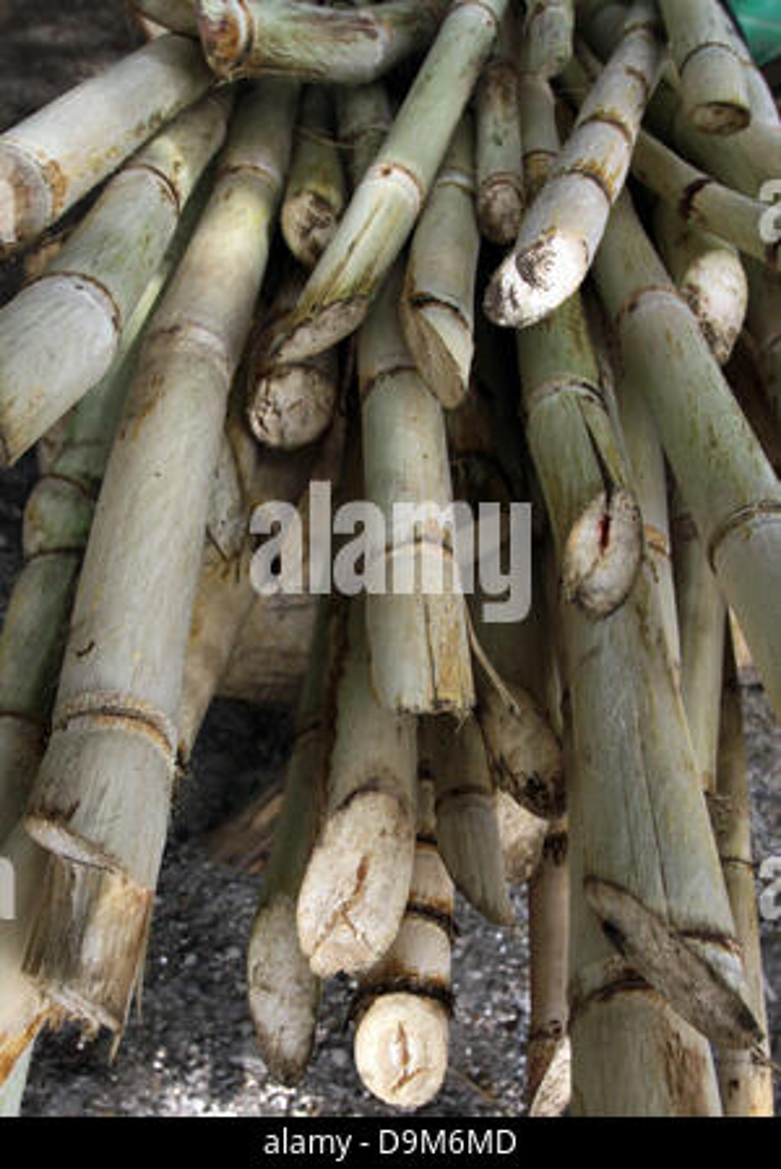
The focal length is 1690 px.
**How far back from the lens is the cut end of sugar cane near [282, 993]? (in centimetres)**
67.2 cm

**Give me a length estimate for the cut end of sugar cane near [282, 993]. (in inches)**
3.0 in

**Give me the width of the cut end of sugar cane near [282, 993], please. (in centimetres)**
2.7 cm

